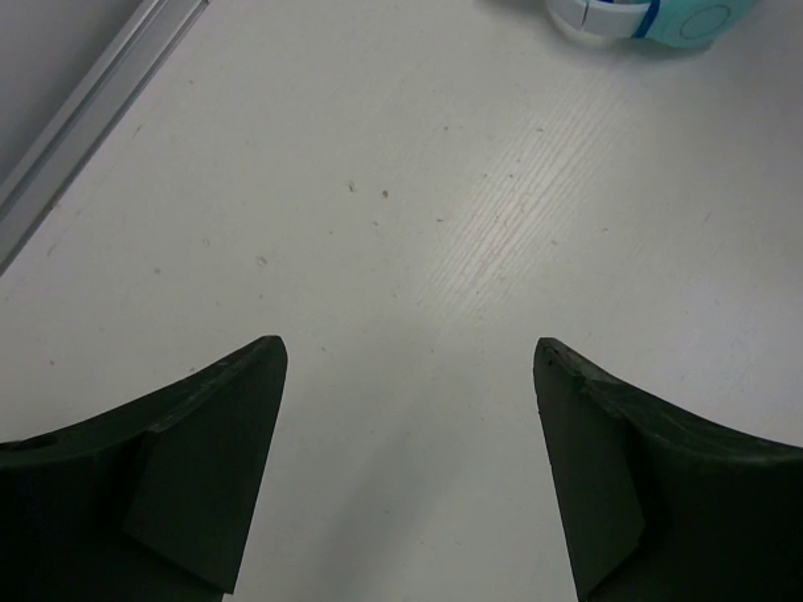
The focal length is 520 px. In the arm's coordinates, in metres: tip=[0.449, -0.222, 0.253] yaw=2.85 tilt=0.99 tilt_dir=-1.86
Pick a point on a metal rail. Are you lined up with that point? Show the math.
Metal rail: pixel (93, 99)
Where the gripper would land, going straight down: (423, 346)
Offset right in the picture ≈ -0.271 m
Offset up in the picture ≈ 0.204 m
Picture right, in the arm's axes = (cos(yaw), sin(yaw)) = (cos(2.85), sin(2.85)) = (-0.958, 0.287)
Picture up, in the arm's axes = (-sin(yaw), cos(yaw)) = (-0.287, -0.958)
Move = offset right × picture right + offset up × picture up = -0.271 × (-0.958, 0.287) + 0.204 × (-0.287, -0.958) = (0.201, -0.273) m
Target = tip + move = (0.449, -0.222) + (0.201, -0.273) = (0.650, -0.495) m
Length of the move = √(0.201² + (-0.273)²) = 0.339 m
Lined up (within 0.02 m)? 0.339 ≥ 0.02, so no
